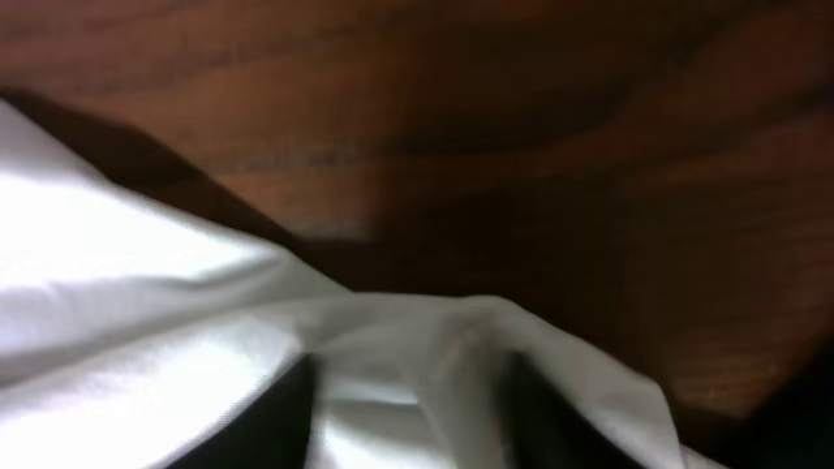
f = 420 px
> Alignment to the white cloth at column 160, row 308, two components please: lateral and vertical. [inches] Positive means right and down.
-2.6, -0.3
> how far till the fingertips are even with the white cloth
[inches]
0.8
